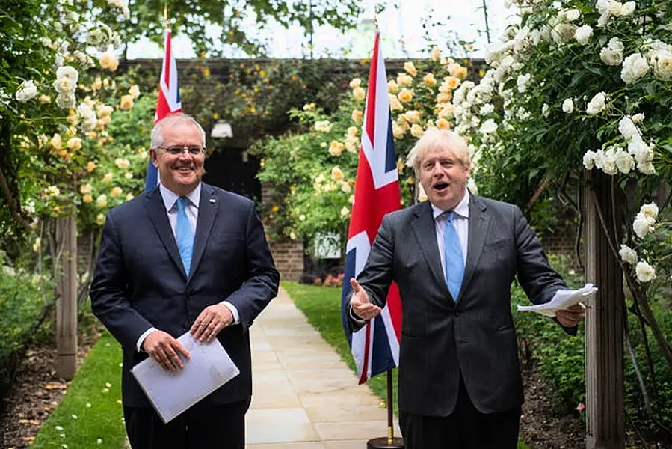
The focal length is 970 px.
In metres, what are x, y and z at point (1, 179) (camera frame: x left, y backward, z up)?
(1.63, -4.72, 0.22)

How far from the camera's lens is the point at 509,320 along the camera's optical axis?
10.1 feet

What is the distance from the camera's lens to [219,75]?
1569cm

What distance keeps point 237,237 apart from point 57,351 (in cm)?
477

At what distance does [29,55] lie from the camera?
4270 millimetres

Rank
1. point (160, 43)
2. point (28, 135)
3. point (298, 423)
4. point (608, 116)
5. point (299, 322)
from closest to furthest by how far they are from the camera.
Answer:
1. point (608, 116)
2. point (28, 135)
3. point (298, 423)
4. point (299, 322)
5. point (160, 43)

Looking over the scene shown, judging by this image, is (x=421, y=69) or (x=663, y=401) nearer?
(x=663, y=401)

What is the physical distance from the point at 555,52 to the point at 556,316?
142cm

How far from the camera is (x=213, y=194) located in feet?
10.4

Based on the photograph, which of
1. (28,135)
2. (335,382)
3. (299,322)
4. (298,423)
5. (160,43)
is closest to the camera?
(28,135)

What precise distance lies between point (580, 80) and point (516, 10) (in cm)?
115

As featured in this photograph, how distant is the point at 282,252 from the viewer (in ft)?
54.3

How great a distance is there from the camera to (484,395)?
296 centimetres

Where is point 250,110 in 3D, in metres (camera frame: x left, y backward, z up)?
(1.36, -15.41, 1.81)

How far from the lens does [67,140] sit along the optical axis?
681cm

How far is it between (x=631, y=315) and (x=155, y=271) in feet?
16.8

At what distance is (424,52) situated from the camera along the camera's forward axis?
9641 millimetres

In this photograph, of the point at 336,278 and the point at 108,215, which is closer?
the point at 108,215

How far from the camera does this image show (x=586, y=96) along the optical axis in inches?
150

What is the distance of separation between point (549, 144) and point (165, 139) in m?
1.88

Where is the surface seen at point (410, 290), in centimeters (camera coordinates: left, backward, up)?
(-23, -306, -21)

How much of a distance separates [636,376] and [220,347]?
3031 mm

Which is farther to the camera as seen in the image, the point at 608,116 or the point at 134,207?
the point at 608,116
